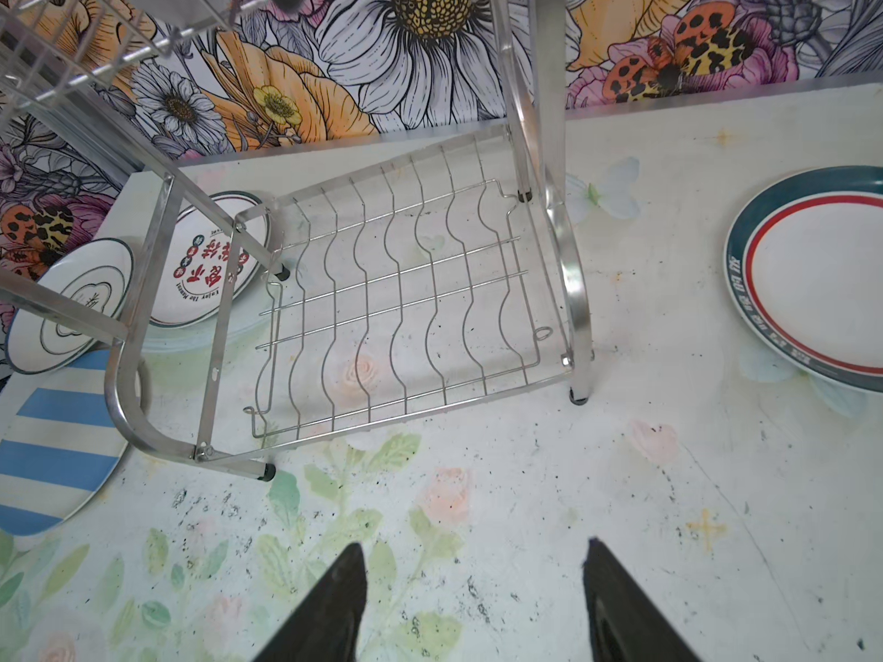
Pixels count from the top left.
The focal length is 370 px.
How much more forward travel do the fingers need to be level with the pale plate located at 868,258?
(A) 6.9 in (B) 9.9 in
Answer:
(B)
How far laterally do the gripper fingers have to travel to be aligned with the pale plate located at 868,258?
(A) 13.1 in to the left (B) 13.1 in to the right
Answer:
(B)
